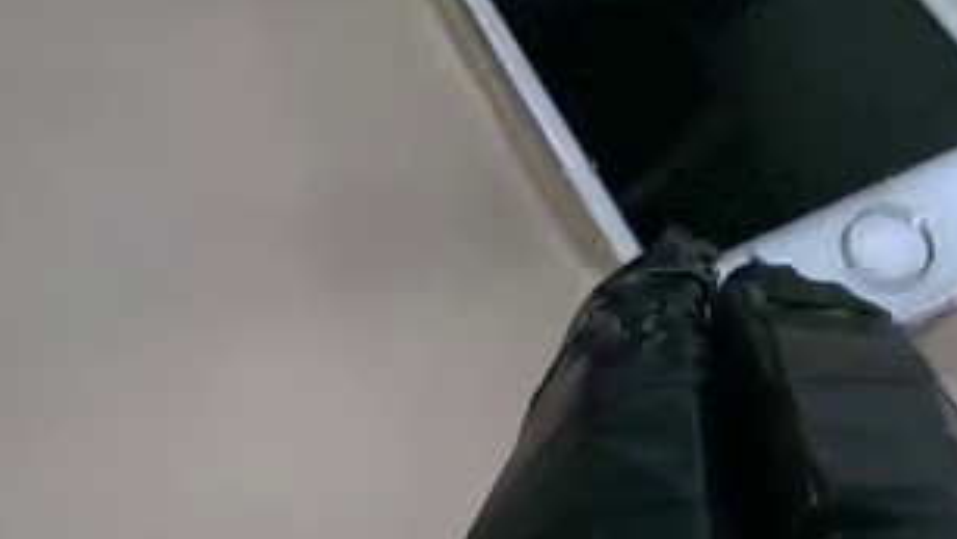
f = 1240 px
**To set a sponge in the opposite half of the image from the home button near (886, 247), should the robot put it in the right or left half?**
left

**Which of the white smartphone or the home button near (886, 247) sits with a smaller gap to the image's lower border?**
the home button

